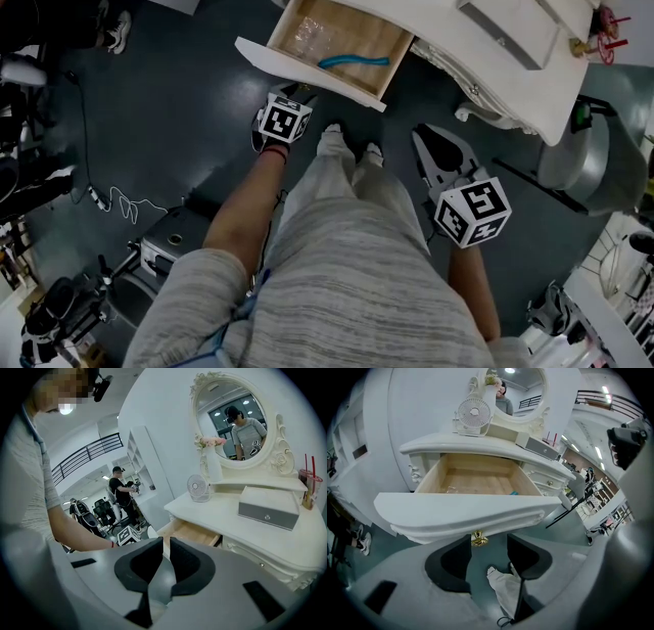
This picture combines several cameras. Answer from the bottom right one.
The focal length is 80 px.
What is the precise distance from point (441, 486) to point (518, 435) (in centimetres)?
50.4

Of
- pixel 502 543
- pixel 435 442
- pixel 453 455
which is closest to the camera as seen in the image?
pixel 435 442

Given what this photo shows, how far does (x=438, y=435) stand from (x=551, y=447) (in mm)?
594

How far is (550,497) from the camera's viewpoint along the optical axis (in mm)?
153

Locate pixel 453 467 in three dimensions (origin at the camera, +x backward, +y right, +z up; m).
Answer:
(-0.323, -0.169, 0.140)

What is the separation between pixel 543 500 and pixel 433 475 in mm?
285

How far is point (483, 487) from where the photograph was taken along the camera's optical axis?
28.6 cm

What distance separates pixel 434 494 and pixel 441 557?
106 mm

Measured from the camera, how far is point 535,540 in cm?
6.2

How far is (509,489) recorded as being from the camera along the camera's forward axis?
31.5 centimetres

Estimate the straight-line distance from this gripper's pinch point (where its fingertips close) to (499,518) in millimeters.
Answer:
24

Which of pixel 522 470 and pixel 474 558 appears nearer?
pixel 522 470

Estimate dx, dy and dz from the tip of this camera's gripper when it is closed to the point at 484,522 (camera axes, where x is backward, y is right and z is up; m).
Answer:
(-0.001, -0.016, 0.017)

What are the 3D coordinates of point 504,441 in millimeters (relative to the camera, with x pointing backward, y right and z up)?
(-380, 76, 323)

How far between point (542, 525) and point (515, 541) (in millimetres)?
1224

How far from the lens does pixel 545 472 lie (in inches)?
13.22

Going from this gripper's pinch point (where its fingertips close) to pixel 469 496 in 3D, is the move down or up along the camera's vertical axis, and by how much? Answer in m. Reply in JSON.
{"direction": "up", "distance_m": 0.056}

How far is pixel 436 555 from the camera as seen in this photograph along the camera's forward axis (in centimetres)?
4.3

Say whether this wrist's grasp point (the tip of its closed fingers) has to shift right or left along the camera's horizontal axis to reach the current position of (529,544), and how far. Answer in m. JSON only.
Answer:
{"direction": "right", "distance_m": 0.027}

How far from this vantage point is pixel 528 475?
0.35 m

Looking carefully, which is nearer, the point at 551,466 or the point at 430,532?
the point at 430,532

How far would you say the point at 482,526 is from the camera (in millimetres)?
113

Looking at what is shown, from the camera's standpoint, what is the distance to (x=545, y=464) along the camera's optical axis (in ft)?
0.96

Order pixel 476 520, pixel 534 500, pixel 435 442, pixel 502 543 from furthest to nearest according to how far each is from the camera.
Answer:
pixel 502 543 > pixel 435 442 > pixel 534 500 > pixel 476 520

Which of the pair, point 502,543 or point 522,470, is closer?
point 522,470

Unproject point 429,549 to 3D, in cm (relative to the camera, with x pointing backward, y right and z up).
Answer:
(-4.8, -5.2, -4.4)

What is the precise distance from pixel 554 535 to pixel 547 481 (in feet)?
3.49
